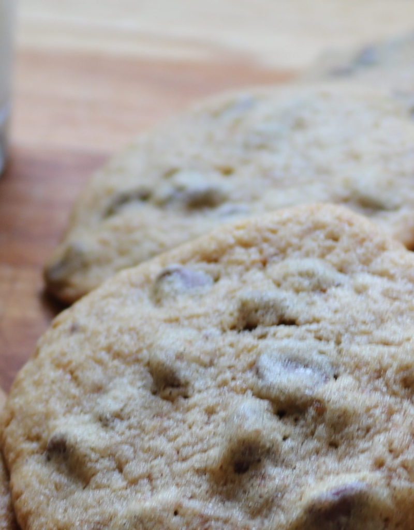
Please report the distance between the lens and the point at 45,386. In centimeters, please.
13.6 centimeters.

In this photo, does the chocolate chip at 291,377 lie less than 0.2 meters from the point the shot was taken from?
Yes.

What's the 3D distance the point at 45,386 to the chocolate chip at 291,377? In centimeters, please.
3.5 centimeters.

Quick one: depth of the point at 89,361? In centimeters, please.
13.6 centimeters.

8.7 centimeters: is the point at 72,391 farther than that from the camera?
Yes.

